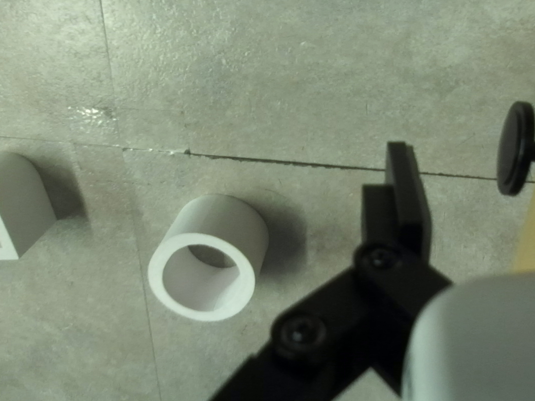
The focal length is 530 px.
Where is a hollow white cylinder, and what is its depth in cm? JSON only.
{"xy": [204, 291], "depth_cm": 32.9}
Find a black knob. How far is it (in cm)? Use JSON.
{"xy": [519, 150], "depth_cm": 15.7}
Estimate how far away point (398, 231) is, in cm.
11.3
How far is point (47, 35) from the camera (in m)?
0.29
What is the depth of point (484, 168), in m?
0.30
